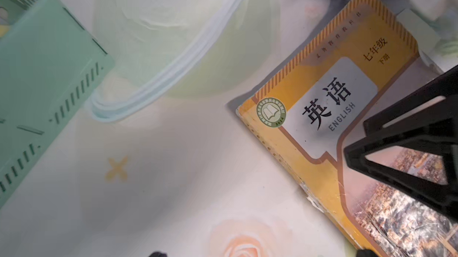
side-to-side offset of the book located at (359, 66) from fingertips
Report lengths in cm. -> 10.2 centimeters right
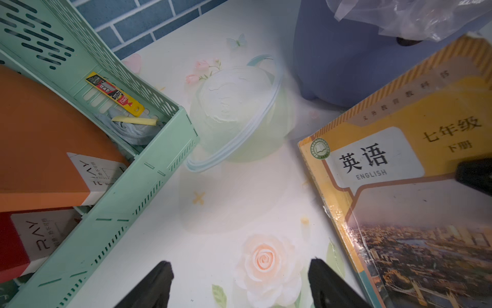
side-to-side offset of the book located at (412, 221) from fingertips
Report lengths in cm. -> 17.8 centimeters right
